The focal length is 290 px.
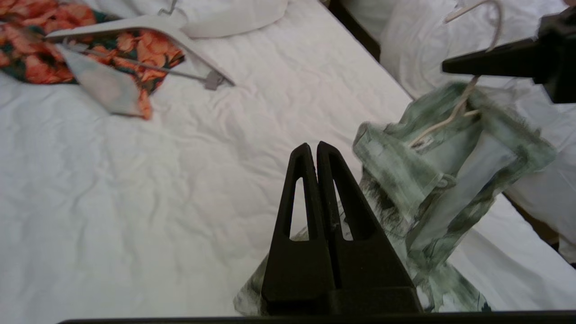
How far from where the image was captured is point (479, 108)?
0.289 m

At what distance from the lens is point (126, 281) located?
426 mm

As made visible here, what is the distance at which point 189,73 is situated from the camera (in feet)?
2.509

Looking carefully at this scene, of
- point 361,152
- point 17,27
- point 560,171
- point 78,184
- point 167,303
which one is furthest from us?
point 560,171

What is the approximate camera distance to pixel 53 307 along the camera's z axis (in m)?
0.389

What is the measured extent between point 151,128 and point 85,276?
12.48 inches

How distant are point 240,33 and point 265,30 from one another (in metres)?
0.094

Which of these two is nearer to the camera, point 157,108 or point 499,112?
point 499,112

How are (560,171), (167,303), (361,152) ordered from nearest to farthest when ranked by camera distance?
(361,152)
(167,303)
(560,171)

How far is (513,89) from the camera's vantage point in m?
0.979

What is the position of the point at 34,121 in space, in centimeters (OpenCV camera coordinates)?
(-50.3, -9.1, 57.4)

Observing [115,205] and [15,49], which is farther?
[15,49]

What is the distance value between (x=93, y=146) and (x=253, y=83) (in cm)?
40.1

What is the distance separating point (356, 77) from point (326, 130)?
0.862 feet

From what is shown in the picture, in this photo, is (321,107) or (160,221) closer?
(160,221)

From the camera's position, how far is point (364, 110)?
0.762 meters

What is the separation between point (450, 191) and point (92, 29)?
84.3 centimetres

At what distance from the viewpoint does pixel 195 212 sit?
51.8cm

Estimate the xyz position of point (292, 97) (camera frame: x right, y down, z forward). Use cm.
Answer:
(1.4, -18.2, 76.1)

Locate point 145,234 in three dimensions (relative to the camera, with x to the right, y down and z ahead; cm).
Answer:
(-23.2, 11.1, 47.5)

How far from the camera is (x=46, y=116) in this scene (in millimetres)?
588

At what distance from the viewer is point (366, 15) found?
157.9cm

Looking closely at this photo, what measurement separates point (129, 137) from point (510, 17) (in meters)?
1.324
